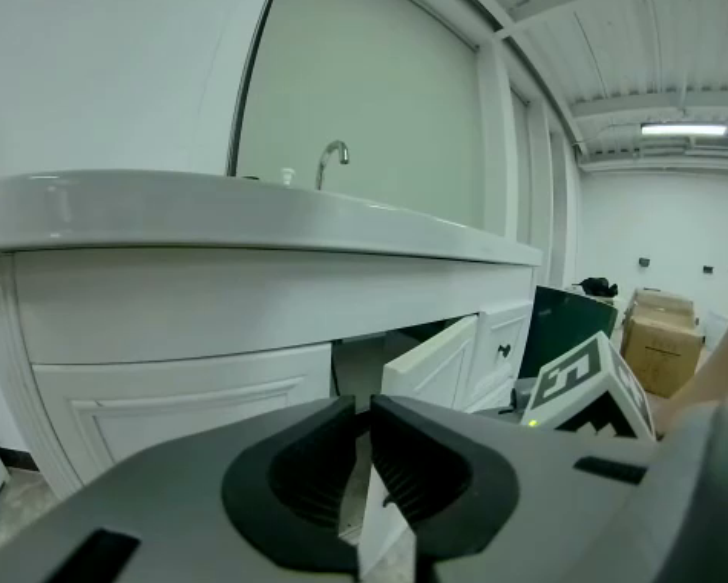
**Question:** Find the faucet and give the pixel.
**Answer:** column 344, row 155

